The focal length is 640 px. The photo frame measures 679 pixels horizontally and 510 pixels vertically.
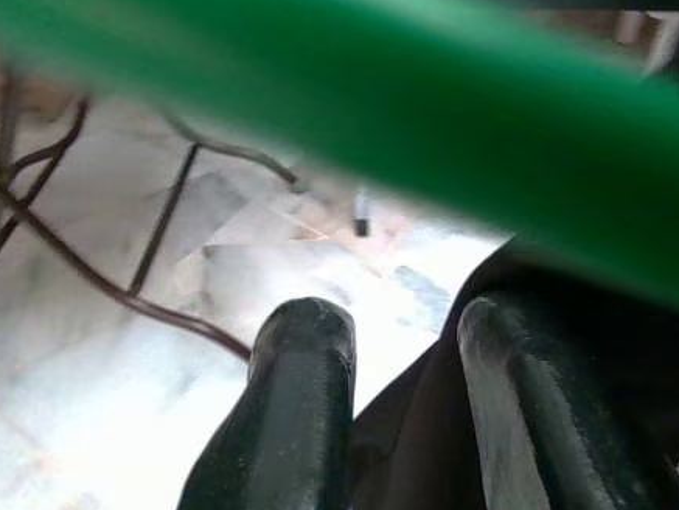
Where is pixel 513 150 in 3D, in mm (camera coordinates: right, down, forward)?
(24, -14, 85)

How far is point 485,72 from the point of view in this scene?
83 mm

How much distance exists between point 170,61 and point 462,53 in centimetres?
3.9

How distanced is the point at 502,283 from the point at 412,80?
0.038 m

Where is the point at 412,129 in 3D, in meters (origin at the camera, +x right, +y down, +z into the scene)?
(0.010, -0.017, 0.087)

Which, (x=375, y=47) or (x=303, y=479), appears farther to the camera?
(x=375, y=47)

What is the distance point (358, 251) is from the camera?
3.631ft

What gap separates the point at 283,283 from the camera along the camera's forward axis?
1.051 metres

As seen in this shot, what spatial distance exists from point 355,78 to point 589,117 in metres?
0.032

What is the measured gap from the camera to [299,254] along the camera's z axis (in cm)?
110.4

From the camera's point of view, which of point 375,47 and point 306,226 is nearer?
point 375,47

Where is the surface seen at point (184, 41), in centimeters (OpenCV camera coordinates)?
(-2.0, -2.8, 8.4)

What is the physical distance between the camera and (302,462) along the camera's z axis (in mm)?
61

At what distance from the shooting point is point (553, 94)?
0.083 meters

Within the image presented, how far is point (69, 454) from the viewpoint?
2.777 feet

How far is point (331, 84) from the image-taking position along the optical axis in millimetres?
85

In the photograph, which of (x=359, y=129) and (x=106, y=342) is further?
(x=106, y=342)

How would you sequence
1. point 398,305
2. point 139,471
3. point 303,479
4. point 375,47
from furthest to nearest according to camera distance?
point 398,305 > point 139,471 > point 375,47 > point 303,479

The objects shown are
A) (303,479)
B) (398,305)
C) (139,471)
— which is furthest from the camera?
(398,305)

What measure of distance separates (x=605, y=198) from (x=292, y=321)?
4.9 centimetres

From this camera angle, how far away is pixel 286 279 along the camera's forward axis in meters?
1.060

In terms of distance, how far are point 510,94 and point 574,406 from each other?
42mm
